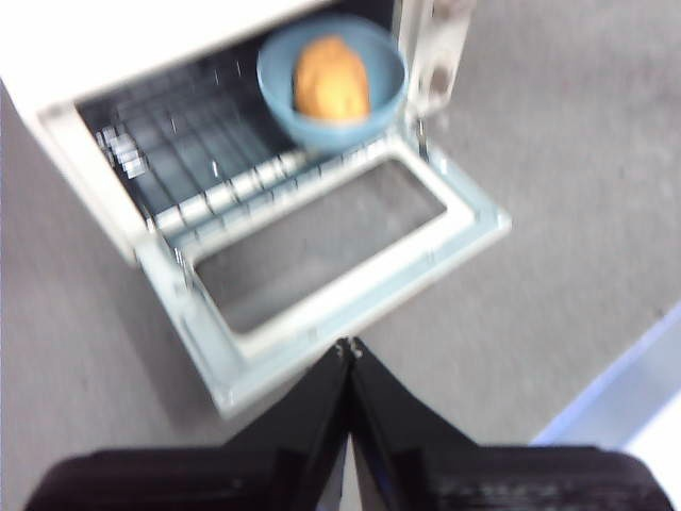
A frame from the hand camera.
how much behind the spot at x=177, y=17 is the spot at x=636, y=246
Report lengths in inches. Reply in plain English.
Estimated 6.4 in.
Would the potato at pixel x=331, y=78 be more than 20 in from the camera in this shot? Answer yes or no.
no
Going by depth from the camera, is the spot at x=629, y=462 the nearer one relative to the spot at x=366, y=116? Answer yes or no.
yes
